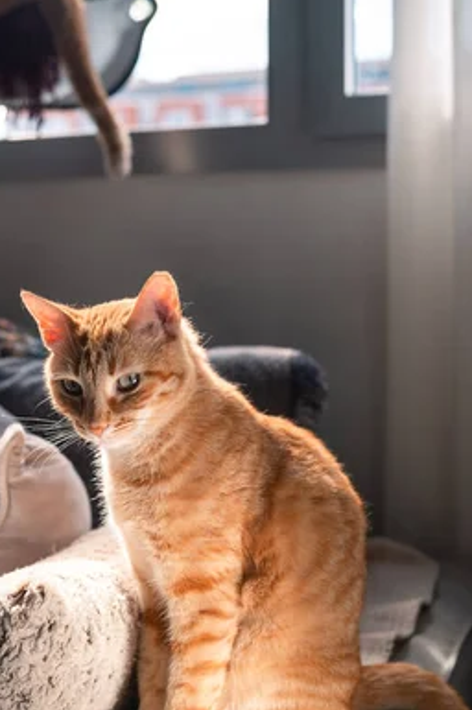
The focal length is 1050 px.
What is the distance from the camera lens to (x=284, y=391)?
1.55 m

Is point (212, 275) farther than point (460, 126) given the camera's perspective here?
Yes

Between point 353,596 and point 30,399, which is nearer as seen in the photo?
point 353,596

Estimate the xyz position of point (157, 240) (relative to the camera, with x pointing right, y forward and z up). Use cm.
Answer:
(-15, 196, 21)

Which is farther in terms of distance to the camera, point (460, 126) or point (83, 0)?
point (83, 0)

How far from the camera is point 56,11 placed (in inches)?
76.8

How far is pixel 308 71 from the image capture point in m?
1.86

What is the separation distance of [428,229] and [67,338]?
759 millimetres

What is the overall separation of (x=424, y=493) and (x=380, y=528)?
135 millimetres

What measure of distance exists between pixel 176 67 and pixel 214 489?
121 cm

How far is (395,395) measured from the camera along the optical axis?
1703 millimetres

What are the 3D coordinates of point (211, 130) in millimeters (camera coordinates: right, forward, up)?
(-46, 1919, 409)

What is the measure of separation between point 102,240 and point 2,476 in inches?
34.2

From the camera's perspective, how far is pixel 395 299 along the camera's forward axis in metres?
1.70

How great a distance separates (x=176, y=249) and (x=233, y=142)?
221mm

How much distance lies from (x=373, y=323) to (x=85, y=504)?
2.38ft

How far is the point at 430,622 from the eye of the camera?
1362 mm

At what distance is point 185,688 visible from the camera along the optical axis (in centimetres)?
102

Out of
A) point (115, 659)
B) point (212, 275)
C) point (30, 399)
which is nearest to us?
point (115, 659)

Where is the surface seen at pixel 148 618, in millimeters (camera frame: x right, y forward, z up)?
(-94, 1107, -282)

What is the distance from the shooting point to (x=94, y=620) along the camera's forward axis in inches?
39.2

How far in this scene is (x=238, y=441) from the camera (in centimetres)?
109

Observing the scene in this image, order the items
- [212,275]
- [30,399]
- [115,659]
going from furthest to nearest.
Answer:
[212,275] > [30,399] > [115,659]
